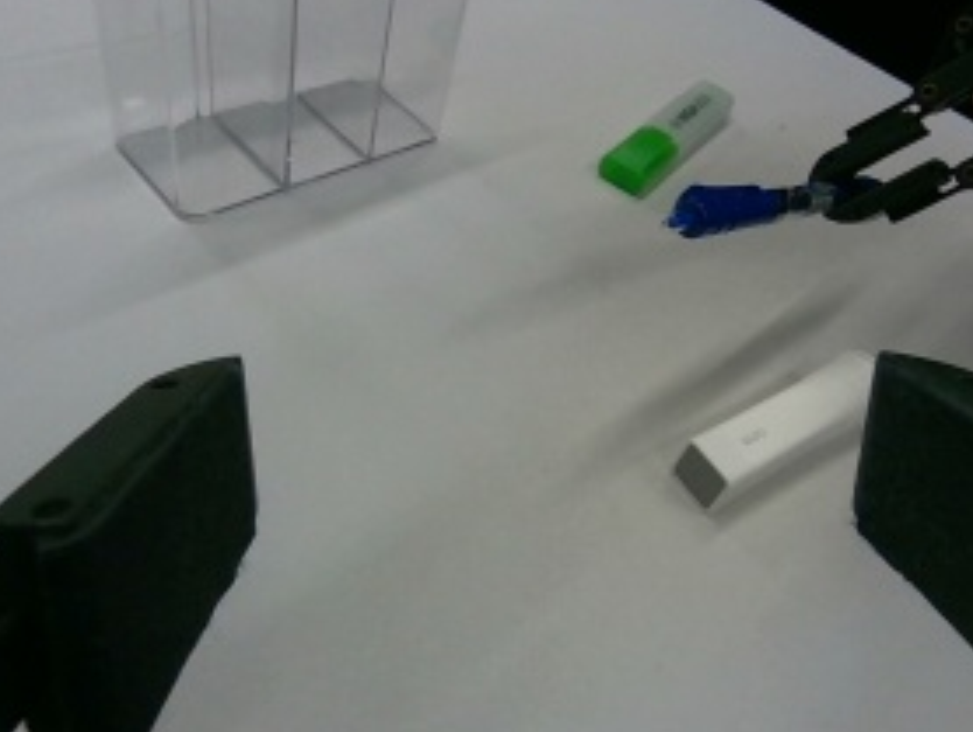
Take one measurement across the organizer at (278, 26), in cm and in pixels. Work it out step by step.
Actual span ≈ 13.0 cm
Edge pixels: (106, 70), (449, 70)
Span in pixels = 449 − 106 = 343 px
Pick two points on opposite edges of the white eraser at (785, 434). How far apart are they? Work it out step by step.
Actual span ≈ 1.9 cm
Edge pixels: (767, 401), (796, 452)
Span in pixels = √((796 − 767)² + (452 − 401)²) = 59 px
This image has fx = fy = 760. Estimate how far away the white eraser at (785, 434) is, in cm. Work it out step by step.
Distance from the camera = focal length × actual span ÷ span in pixels = 760 × 1.9 ÷ 59 = 24.5 cm
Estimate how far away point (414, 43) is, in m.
0.30
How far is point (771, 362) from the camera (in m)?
0.30
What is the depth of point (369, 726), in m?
0.18
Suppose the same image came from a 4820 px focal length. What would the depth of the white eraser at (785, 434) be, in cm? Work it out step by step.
Distance from the camera = focal length × actual span ÷ span in pixels = 4820 × 1.9 ÷ 59 = 155.2 cm
